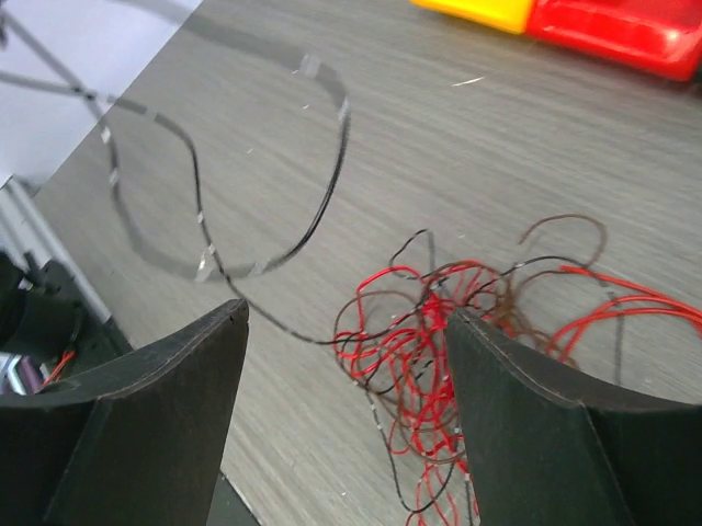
how much further does the gripper need to advance to be level with the yellow bin at column 500, row 19
a. 6 inches
b. 11 inches
b. 11 inches
Work out how far the gripper fingertips are from the red bin at column 649, row 35.
a. 4 inches
b. 19 inches
c. 7 inches
d. 11 inches
d. 11 inches
Quick one: is the yellow bin at column 500, row 19 leftward of the tool tip?
a. Yes
b. No
b. No
